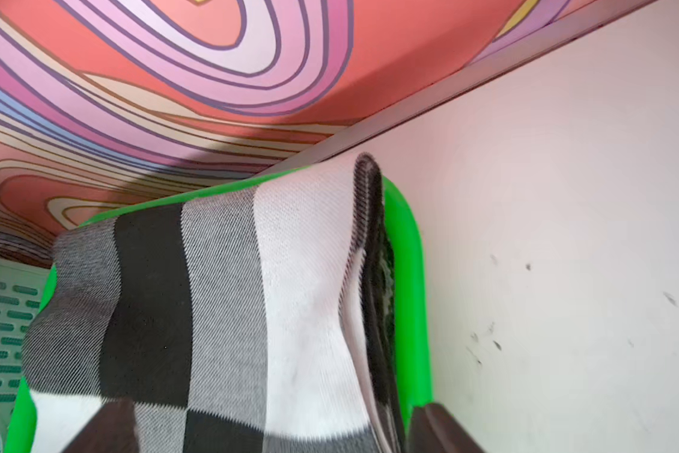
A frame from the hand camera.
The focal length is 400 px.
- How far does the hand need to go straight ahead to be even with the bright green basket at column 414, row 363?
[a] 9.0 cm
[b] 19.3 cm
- a
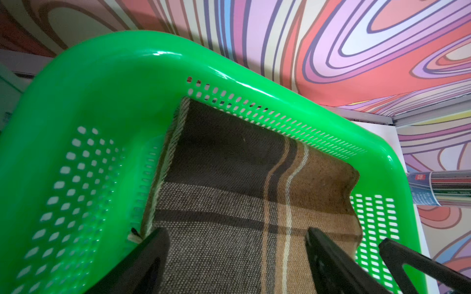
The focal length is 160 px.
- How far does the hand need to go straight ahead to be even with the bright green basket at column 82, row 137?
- 2.4 cm
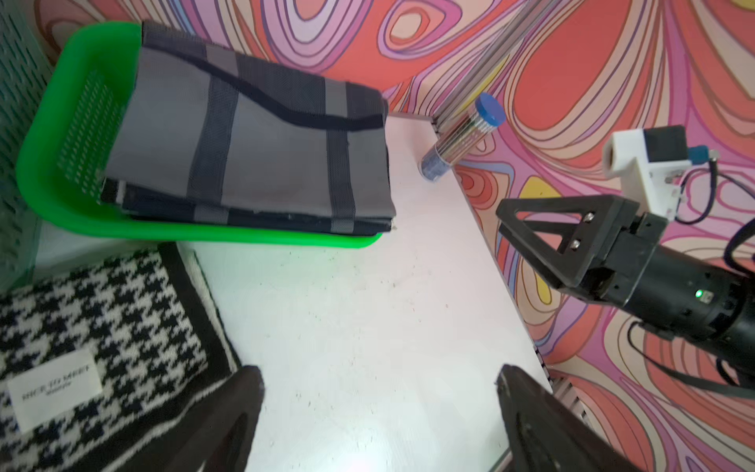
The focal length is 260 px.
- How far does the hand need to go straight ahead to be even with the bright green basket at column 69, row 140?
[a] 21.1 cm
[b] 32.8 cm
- a
